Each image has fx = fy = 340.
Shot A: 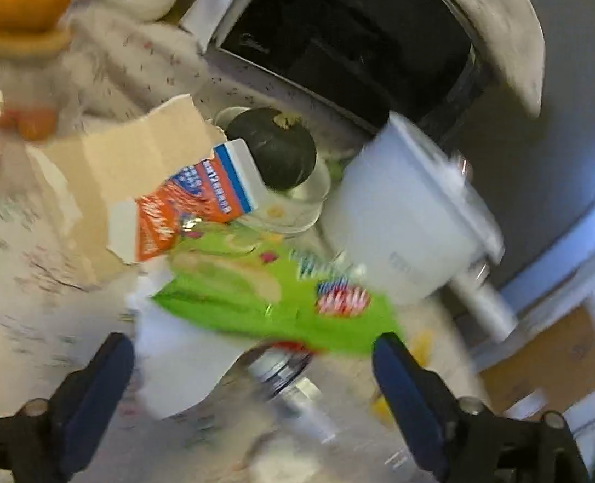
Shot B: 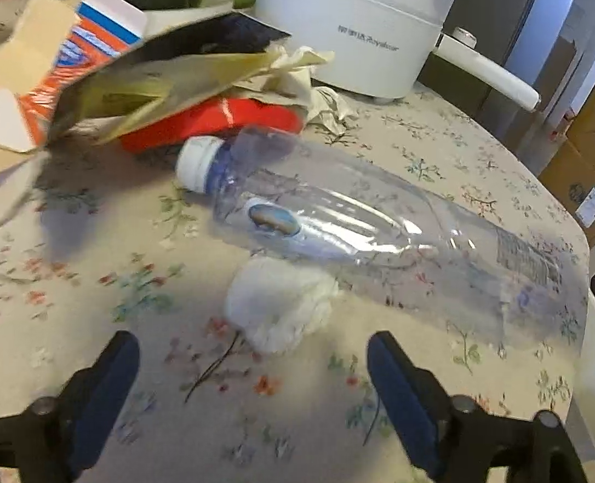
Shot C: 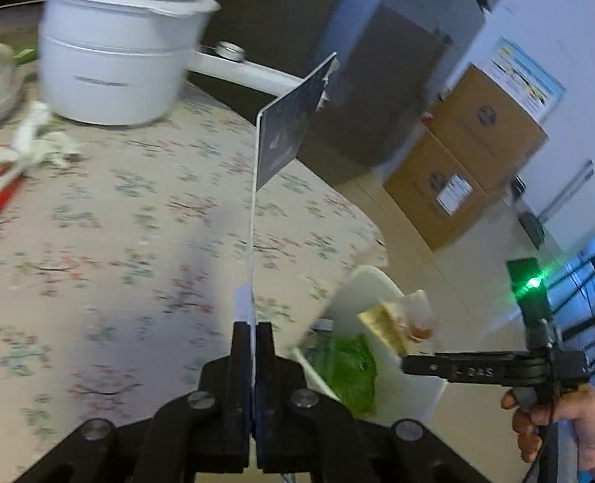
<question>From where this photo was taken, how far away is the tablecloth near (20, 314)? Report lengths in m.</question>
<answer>0.192 metres</answer>
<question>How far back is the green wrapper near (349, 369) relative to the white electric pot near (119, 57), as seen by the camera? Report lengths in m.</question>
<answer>0.236 metres</answer>
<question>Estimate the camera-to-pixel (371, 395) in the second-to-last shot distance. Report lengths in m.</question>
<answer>0.145 metres</answer>
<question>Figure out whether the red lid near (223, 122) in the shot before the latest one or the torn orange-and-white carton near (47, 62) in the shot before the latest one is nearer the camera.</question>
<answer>the red lid</answer>
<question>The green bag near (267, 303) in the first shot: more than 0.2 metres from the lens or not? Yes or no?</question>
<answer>no</answer>
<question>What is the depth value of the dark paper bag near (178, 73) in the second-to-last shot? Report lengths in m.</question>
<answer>0.131 metres</answer>
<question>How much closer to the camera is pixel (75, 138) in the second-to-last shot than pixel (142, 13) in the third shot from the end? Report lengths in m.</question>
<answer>0.147 metres</answer>
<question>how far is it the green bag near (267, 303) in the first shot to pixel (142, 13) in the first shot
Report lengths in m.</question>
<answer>0.428 metres</answer>
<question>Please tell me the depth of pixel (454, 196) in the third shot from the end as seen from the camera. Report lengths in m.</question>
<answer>0.331 metres</answer>
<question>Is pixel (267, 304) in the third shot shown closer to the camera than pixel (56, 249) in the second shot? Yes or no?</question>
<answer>no</answer>
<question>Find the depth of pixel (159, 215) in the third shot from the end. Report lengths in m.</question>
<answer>0.279 metres</answer>
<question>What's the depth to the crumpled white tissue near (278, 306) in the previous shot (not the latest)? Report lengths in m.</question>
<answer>0.146 metres</answer>
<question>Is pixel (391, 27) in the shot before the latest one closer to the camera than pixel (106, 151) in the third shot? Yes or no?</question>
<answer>yes</answer>
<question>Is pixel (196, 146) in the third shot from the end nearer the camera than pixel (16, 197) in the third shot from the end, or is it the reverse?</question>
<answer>pixel (16, 197) in the third shot from the end</answer>
